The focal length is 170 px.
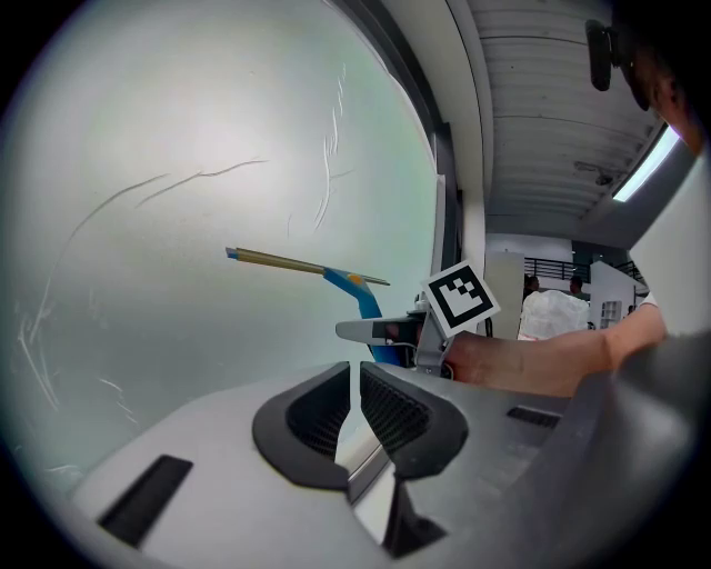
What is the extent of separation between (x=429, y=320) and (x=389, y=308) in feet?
1.03

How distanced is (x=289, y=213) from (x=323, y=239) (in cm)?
6.7

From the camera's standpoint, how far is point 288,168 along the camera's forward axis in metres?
0.19

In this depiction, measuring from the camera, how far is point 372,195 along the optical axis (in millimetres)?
344

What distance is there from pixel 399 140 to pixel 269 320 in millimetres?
616

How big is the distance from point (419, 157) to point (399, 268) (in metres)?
0.53

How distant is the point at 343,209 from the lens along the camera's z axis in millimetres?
278

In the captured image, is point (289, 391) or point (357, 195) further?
point (357, 195)

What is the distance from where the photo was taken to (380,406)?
0.267 feet

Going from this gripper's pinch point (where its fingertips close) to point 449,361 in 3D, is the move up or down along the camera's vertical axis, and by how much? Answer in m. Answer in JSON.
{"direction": "down", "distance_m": 0.037}

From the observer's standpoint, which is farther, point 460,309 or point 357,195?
point 357,195

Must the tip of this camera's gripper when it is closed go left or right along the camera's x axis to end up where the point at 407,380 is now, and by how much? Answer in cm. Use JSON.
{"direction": "right", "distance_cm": 1.9}

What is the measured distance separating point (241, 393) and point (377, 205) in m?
0.39

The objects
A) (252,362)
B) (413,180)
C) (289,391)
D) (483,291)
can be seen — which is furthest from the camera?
(413,180)

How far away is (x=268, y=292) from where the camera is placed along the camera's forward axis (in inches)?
7.48

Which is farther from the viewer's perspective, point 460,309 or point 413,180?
point 413,180

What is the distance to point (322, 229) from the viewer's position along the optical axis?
24.7 cm

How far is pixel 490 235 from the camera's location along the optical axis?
2.60 meters

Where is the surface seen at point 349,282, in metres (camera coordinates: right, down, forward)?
(-0.004, 0.000, 0.253)

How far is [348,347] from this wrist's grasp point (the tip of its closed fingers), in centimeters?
23.8

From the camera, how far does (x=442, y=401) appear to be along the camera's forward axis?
0.182 feet

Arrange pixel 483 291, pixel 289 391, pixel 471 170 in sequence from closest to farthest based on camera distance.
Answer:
pixel 289 391
pixel 483 291
pixel 471 170

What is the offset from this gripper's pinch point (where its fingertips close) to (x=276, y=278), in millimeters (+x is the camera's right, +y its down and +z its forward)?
(-102, -59, 87)

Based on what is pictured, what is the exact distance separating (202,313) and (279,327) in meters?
0.09

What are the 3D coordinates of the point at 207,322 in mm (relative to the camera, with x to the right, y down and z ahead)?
(-146, 40, 136)

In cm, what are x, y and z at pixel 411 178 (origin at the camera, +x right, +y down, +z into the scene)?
(21.5, -37.9, 53.4)

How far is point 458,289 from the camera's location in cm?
15.9
